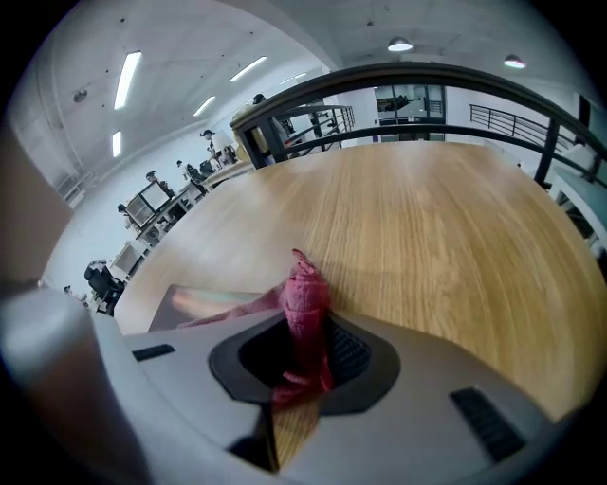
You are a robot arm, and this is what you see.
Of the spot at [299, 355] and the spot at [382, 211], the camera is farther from the spot at [382, 211].
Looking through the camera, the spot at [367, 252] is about 5.3 inches away.
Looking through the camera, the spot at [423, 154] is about 10.0 inches away.
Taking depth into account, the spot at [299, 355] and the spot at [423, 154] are 16.8 inches apart.
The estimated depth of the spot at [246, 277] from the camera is 6.4 inches.
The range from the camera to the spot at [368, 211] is 7.0 inches.
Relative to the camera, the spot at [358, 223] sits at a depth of 6.6 inches.
